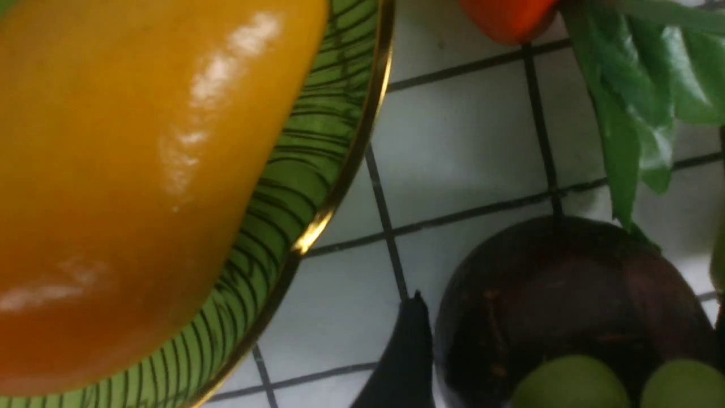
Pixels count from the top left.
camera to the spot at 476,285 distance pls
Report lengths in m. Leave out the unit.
0.125
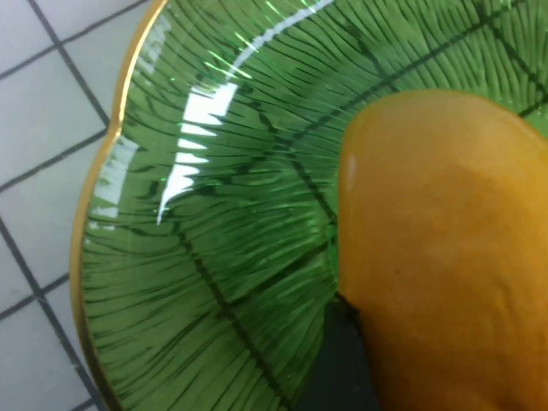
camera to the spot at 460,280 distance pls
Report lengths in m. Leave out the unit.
0.093
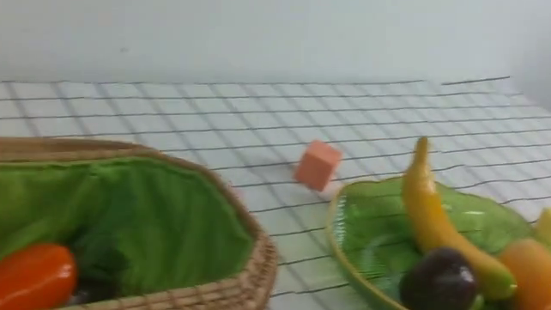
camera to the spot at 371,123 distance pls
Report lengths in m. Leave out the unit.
1.067
